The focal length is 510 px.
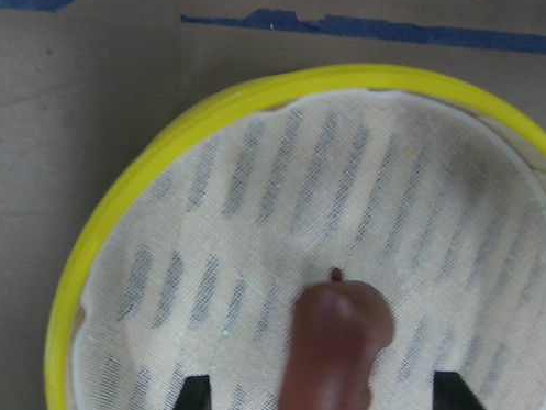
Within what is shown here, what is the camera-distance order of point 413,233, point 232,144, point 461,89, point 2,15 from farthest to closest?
point 2,15 → point 413,233 → point 232,144 → point 461,89

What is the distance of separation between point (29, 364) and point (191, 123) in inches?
8.12

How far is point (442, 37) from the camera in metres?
0.282

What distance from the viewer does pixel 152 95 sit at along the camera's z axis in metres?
0.268

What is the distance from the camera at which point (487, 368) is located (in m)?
0.233

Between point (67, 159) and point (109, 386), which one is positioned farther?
point (67, 159)

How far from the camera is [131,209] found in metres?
0.184

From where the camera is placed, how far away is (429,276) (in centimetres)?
22.7

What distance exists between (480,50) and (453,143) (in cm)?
11.1

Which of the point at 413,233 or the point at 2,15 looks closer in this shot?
the point at 413,233

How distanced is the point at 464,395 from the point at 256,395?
11.1cm

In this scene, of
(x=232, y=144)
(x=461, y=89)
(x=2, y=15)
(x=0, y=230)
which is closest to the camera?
(x=461, y=89)

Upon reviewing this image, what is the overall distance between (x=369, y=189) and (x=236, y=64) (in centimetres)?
10.6

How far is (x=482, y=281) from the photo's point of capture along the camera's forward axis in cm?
22.8

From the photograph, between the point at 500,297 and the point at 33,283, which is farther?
the point at 33,283

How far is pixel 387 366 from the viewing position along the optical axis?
0.752 ft

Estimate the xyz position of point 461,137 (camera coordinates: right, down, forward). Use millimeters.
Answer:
(76, -27, 204)

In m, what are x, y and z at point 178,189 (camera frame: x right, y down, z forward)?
(-0.035, -0.006, 0.191)

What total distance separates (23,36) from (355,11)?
16.8cm

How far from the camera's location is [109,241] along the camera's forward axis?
0.593 ft

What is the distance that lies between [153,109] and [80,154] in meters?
0.045

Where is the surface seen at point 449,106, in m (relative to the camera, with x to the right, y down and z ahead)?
(0.067, -0.037, 0.192)

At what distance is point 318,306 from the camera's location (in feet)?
0.693
